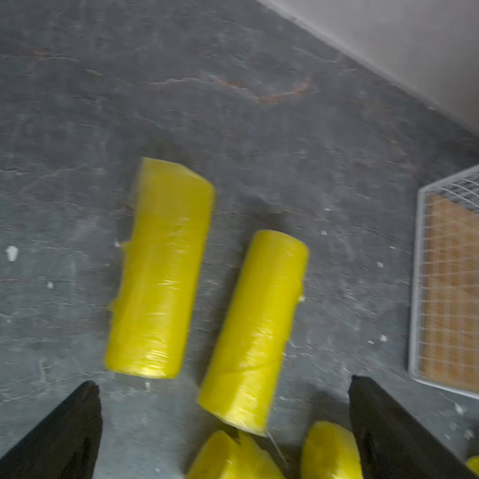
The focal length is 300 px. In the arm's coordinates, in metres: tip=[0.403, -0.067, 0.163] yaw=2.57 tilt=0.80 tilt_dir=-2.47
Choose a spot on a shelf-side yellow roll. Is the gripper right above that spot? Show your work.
Shelf-side yellow roll: at (253, 326)
Spot straight below the gripper: (175, 360)
Offset right in the picture ≈ 0.054 m
Offset up in the picture ≈ 0.019 m
Picture right, in the arm's axes = (cos(yaw), sin(yaw)) = (cos(2.57), sin(2.57)) = (-0.841, 0.541)
Picture up, in the arm's axes = (-sin(yaw), cos(yaw)) = (-0.541, -0.841)
Move = offset right × picture right + offset up × picture up = 0.054 × (-0.841, 0.541) + 0.019 × (-0.541, -0.841) = (-0.056, 0.013) m
Target = tip + move = (0.403, -0.067) + (-0.056, 0.013) = (0.347, -0.054) m
Distance to move = √((-0.056)² + 0.013²) = 0.057 m
Lined up (within 0.02 m)? 0.057 ≥ 0.02, so no
